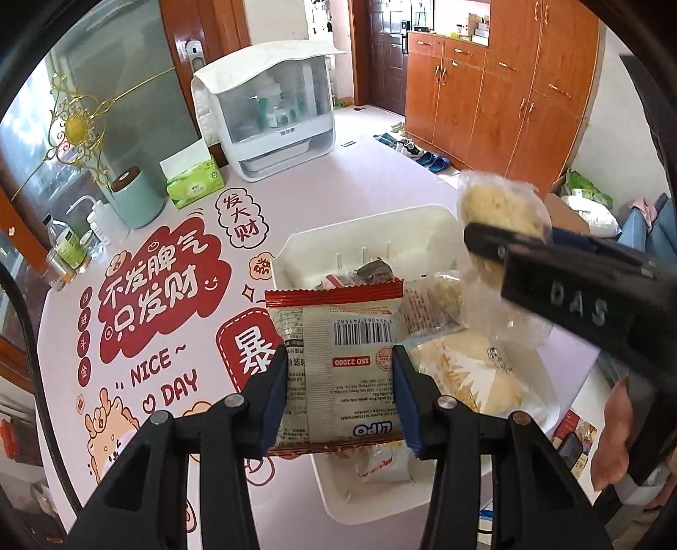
- Work out how far pixel <181, 125> is from the white bin at <368, 237>. Report lengths in meters. Not visible? Then just say "can't see it".
= 0.577
- Find the red-edged LIPO snack packet and give the pixel. Not visible? Then just say "can't see it".
= <337, 364>
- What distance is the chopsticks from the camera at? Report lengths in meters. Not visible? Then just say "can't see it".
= can't see it
- I'd like the distance from the camera to the mint canister. Report lengths in meters. Not visible? Then just say "can't see it".
= 0.444
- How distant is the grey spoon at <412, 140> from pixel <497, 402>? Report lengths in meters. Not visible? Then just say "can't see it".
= can't see it
